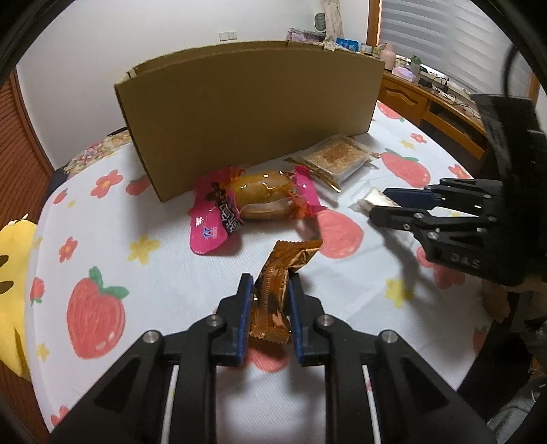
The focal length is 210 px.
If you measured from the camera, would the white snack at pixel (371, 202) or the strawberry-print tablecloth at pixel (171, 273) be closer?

the strawberry-print tablecloth

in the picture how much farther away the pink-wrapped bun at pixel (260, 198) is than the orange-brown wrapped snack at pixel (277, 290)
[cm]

3.9 centimeters

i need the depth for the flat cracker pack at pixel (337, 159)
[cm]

20.0 centimeters

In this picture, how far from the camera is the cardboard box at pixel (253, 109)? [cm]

16.4 centimeters

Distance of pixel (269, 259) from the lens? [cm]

12.2 centimeters

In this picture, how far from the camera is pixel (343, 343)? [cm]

6.4 centimeters

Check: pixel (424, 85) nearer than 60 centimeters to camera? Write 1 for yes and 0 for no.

0

